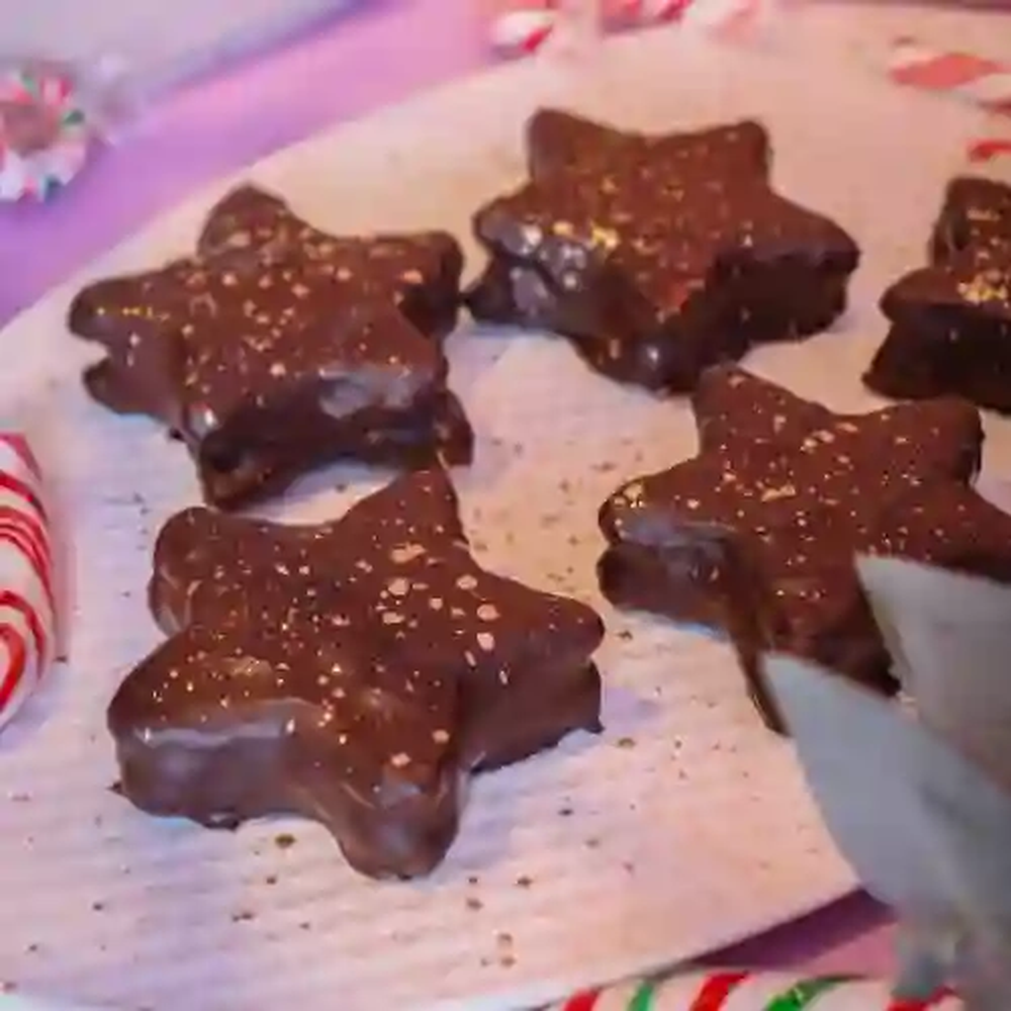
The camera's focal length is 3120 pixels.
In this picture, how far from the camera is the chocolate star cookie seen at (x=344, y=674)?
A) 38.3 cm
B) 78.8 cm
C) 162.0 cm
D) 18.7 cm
A

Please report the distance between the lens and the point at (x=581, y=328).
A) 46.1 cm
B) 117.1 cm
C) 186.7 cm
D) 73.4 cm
A

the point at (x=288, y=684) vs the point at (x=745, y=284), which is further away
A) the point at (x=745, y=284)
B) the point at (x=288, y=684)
A

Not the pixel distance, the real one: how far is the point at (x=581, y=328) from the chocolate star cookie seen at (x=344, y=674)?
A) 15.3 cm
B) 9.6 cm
B

